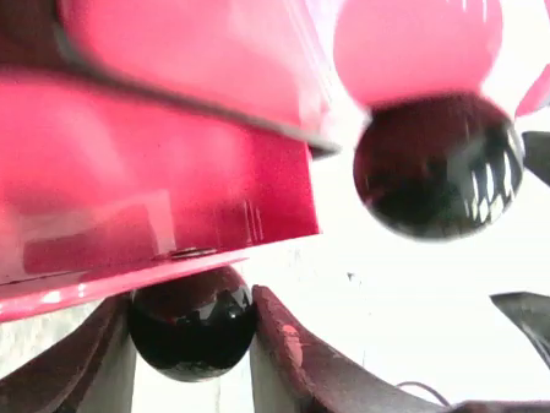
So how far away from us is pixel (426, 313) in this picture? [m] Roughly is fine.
roughly 0.77 m
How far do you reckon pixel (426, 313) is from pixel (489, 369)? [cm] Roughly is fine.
roughly 13 cm
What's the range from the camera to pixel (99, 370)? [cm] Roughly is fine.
roughly 8 cm
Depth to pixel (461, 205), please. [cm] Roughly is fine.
roughly 10 cm
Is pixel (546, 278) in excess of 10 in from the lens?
yep
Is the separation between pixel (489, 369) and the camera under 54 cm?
nope
